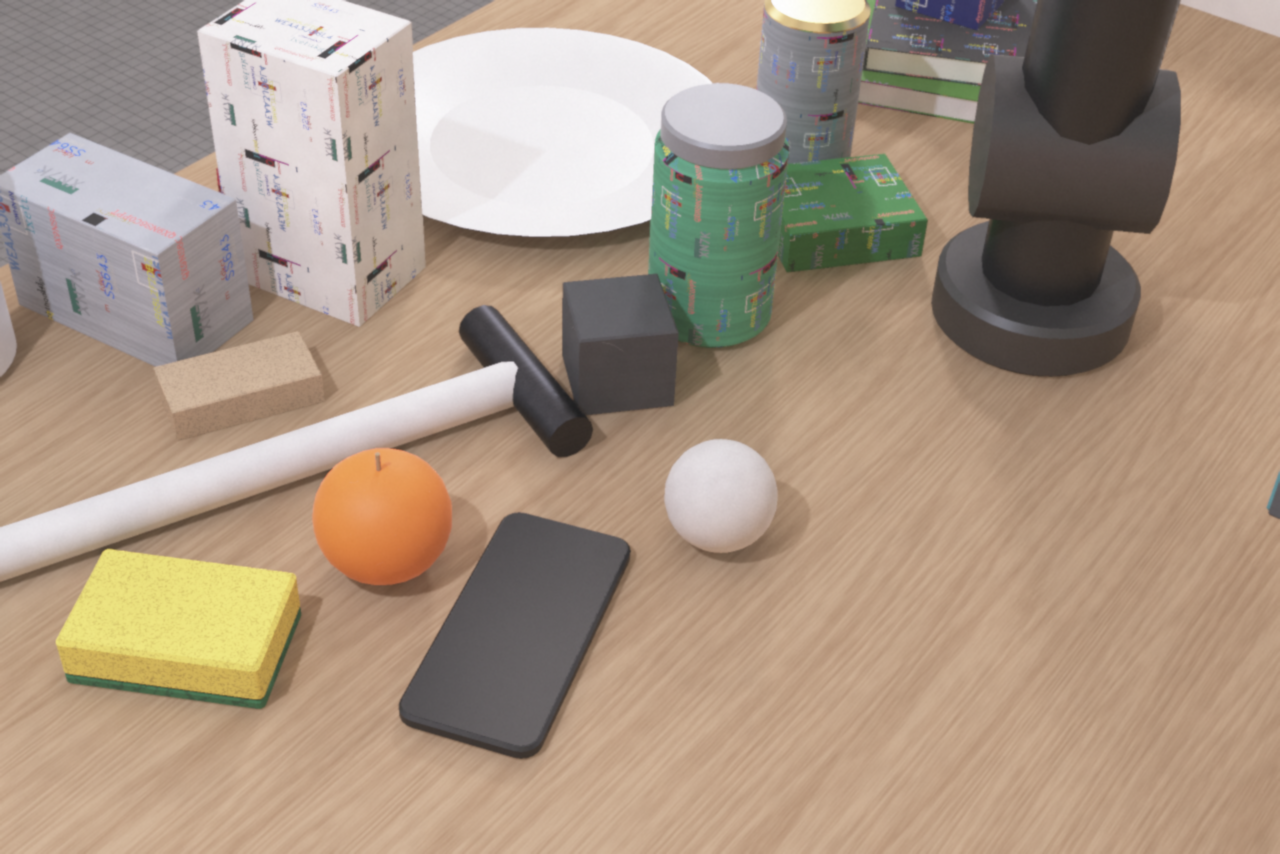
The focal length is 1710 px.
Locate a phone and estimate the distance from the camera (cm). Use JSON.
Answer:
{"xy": [516, 636], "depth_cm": 81.1}

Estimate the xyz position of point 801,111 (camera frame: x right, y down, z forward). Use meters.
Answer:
(0.102, -0.198, 1.076)

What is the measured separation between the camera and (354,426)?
0.895 m

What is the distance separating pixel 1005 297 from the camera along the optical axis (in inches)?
38.66

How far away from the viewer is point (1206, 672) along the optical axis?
2.691ft

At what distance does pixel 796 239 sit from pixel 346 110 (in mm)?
287

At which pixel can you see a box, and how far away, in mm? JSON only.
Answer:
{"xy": [319, 149], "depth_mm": 925}

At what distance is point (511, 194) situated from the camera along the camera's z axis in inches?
43.24

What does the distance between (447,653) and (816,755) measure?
0.177m

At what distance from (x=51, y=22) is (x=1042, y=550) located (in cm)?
270.7

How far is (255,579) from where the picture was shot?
0.804 meters

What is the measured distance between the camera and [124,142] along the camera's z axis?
283.2 centimetres

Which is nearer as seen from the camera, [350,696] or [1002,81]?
[350,696]

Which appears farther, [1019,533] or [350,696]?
[1019,533]

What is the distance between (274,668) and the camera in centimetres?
79.0

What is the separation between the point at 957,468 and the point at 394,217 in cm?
35.1

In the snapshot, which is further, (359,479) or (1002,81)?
(1002,81)

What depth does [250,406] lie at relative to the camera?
92.4 cm

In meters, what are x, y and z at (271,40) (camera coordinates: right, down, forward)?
(-0.196, -0.206, 0.911)
